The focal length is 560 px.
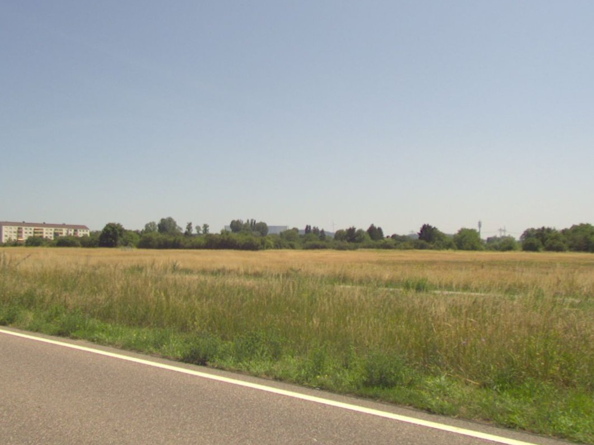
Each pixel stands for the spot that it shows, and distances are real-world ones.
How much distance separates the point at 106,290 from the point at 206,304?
3364 millimetres

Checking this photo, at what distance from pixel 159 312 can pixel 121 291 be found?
6.69 feet

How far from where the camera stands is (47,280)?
532 inches

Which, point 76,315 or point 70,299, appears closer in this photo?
point 76,315

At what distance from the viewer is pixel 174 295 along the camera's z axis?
10.5m

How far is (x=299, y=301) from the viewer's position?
10.3 metres

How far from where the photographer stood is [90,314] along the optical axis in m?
10.1

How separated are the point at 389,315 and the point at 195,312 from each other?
3121 millimetres

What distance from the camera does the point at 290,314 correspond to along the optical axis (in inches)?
356

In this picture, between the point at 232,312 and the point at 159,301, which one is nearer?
the point at 232,312

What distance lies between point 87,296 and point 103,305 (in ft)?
1.68

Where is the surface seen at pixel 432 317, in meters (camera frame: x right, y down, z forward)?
(1.84, 1.29, 7.93)

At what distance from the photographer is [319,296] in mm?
10632

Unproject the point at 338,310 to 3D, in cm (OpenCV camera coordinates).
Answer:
(65, 139, 913)

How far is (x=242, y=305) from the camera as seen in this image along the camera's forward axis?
9.31m

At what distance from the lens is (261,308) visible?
8.85 meters

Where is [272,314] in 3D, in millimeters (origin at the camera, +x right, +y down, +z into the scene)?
(-384, 1371, 8536)

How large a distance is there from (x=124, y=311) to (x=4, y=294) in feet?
11.3

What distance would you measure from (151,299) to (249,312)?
2046mm

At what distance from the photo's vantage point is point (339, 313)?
9.18m

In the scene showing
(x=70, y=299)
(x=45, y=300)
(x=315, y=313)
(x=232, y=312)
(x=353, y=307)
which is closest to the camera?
(x=232, y=312)

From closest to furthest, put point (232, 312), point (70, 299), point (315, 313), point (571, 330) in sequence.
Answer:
point (571, 330) → point (232, 312) → point (315, 313) → point (70, 299)

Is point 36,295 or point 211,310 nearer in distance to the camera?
point 211,310
